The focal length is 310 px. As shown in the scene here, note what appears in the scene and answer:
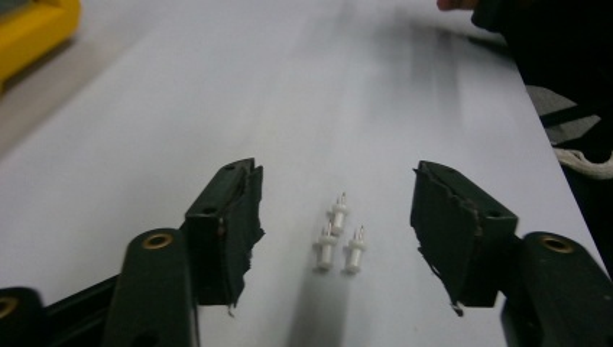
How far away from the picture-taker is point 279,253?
0.141 meters

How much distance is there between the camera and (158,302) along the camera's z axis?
5.1 cm

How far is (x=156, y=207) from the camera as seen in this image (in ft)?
0.473

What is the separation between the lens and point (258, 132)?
0.184 meters

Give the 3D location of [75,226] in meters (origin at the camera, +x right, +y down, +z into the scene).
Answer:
(-0.098, 0.022, 0.132)

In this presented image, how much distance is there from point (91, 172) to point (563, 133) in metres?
1.870

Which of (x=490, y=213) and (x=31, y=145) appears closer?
(x=490, y=213)

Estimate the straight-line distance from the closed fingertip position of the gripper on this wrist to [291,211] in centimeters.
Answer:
4.6

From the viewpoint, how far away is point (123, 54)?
0.207m

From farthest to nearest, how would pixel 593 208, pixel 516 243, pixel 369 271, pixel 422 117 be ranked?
pixel 593 208, pixel 422 117, pixel 369 271, pixel 516 243

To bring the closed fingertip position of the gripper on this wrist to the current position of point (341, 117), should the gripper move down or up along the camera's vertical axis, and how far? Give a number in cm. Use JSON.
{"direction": "up", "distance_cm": 4.4}

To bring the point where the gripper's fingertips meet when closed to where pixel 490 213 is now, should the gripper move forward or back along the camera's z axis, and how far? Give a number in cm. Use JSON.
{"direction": "back", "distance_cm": 4.2}

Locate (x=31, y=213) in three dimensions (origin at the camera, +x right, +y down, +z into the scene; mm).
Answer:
(-117, 17, 132)

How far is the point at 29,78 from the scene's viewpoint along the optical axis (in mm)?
179

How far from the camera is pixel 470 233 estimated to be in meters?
0.073

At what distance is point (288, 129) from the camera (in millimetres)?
190

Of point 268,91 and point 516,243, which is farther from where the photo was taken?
point 268,91

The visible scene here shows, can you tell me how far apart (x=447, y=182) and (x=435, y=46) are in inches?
9.77

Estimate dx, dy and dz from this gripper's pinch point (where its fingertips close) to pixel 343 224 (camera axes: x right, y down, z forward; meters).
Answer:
(0.008, 0.018, 0.041)

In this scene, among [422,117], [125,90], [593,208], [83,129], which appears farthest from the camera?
[593,208]

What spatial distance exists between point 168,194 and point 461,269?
5.03 inches

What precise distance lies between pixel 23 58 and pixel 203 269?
7.23 inches

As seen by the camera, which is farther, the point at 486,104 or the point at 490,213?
the point at 486,104

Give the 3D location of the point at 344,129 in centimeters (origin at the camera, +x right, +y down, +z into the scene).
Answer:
(2.4, -2.8, 19.9)

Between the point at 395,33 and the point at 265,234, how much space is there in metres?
0.235

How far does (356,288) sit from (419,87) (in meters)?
0.170

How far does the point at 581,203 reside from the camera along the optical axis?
0.261 meters
